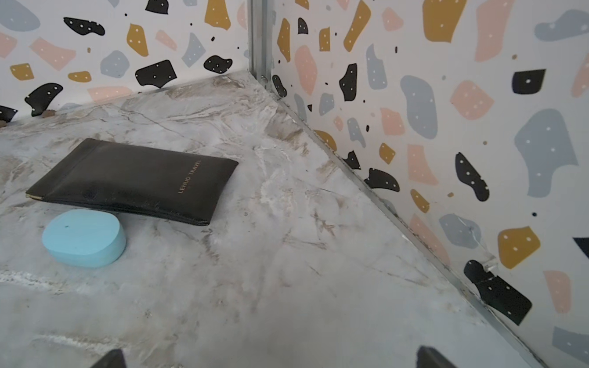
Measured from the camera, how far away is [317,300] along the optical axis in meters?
0.230

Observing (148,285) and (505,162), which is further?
(505,162)

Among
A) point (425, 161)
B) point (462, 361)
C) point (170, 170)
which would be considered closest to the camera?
point (462, 361)

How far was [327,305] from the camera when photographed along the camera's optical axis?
0.228 m

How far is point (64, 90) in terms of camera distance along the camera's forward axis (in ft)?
1.282

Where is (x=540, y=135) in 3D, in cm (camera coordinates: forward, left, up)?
(22.7, -17.4, 3.2)

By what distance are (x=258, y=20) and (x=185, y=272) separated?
0.381 meters

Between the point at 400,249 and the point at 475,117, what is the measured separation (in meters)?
0.120

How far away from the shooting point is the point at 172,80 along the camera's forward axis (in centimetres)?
46.4

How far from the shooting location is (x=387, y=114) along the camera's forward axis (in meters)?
0.334

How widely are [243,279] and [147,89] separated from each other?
1.162ft

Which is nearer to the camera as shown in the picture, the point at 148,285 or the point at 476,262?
the point at 148,285

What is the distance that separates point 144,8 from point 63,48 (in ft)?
0.374

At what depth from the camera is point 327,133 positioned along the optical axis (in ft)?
1.437

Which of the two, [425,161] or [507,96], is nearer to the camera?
[507,96]

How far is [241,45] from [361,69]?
0.241m

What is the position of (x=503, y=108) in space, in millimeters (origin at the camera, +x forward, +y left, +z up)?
(242, -158, 53)

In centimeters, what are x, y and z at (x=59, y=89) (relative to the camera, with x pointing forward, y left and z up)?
(38.7, 32.3, 12.1)

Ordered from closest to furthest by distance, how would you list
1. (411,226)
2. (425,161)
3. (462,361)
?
(462,361) → (425,161) → (411,226)

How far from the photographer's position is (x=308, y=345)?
206 mm

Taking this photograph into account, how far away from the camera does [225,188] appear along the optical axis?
30.1cm

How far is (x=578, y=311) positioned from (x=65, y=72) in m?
0.586

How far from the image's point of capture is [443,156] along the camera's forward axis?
0.293m
